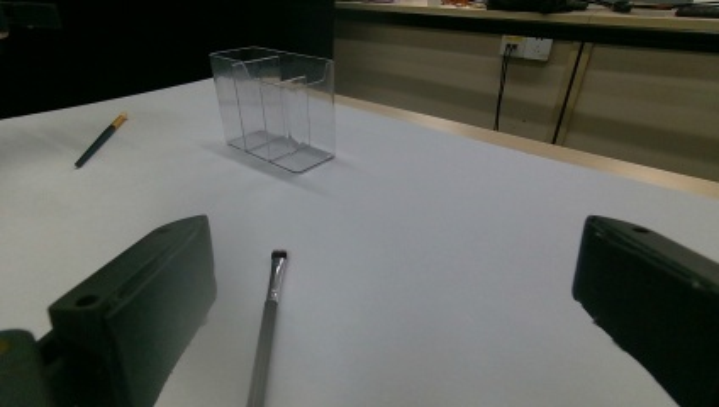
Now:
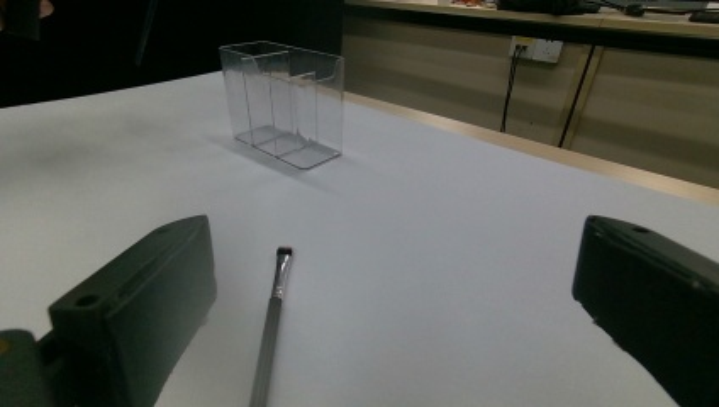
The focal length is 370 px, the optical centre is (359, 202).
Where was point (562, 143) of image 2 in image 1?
[555, 140]
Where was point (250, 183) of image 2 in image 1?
[243, 188]
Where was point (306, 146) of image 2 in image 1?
[298, 150]
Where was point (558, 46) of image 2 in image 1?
[548, 44]
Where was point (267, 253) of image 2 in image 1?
[261, 256]
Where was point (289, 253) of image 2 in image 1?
[283, 256]
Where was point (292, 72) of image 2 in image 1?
[283, 76]
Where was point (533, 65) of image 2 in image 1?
[524, 63]
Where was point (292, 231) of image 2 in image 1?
[287, 233]
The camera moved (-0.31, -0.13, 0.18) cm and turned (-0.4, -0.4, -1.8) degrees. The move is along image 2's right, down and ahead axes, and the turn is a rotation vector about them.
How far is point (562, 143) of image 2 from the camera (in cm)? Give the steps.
In image 1: (555, 140)
Lens distortion: small
With the camera's turn undone = (555, 140) rotated by (0.4, 0.4, 1.8) degrees = (560, 143)
Disparity in x = 560 − 562 = -2 px, too small to triangulate
Estimated depth ≈ 142.1 cm
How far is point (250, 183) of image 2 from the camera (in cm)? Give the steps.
In image 1: (243, 188)
Lens distortion: small
With the camera's turn undone = (243, 188) rotated by (0.4, 0.4, 1.8) degrees = (246, 182)
Disparity in x = 246 − 250 = -4 px, too small to triangulate
Estimated depth ≈ 34.2 cm
